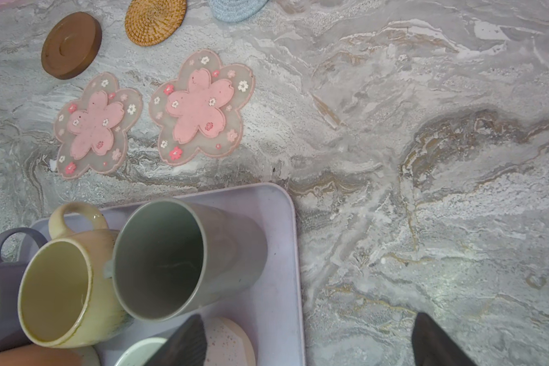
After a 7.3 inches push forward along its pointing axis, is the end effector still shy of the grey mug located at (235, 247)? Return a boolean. false
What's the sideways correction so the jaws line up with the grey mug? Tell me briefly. Around 2.2 inches to the left.
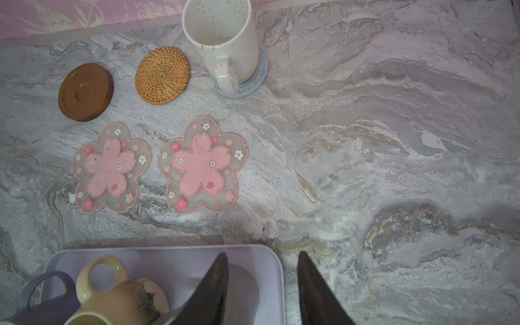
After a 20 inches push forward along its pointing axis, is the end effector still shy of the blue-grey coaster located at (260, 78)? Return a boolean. false
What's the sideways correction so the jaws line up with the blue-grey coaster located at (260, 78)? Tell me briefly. Around 0.1 inches to the right.
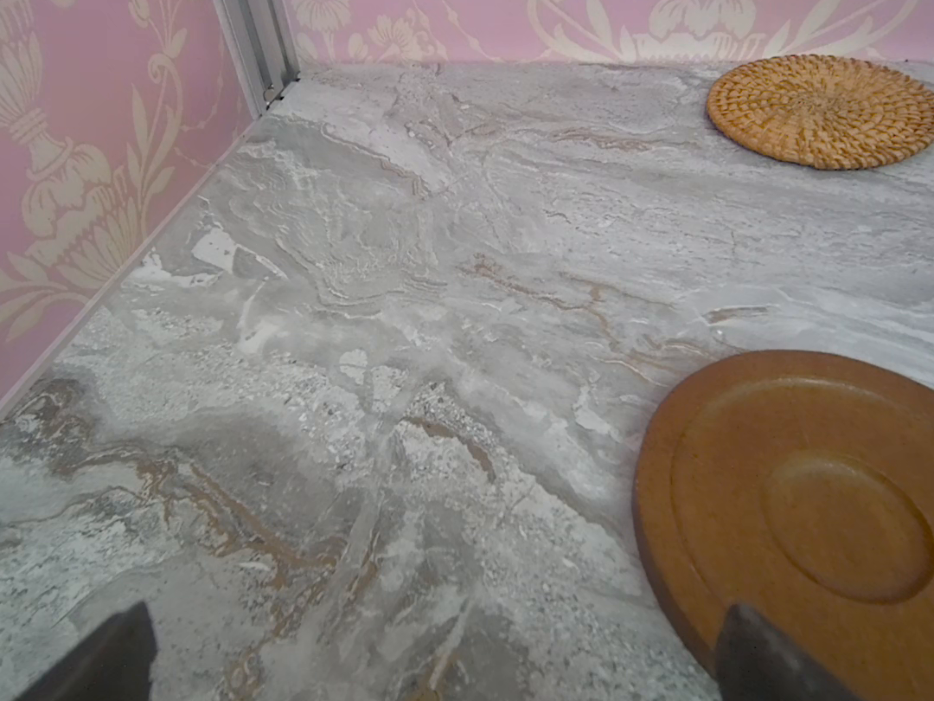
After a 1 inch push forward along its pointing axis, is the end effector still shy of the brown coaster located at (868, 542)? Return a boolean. true
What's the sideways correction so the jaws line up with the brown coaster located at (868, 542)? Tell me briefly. Around 4.7 inches to the right.
